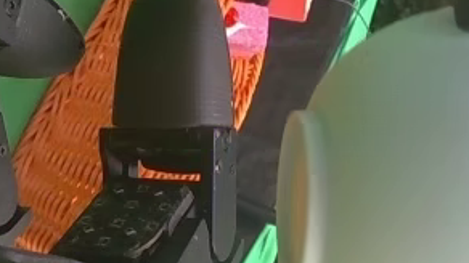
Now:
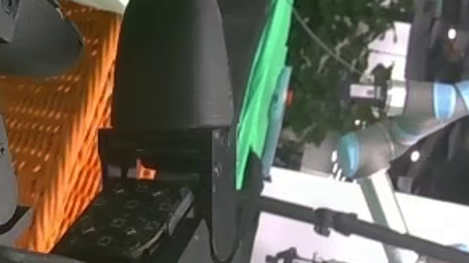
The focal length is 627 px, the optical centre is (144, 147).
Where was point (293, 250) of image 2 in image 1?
out of view
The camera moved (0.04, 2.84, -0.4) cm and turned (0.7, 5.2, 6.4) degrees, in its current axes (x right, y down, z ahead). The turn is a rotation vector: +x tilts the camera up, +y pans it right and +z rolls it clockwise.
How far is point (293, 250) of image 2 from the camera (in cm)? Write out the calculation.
In image 1: out of view, so can't triangulate
Depth by eye ≈ 152.9 cm
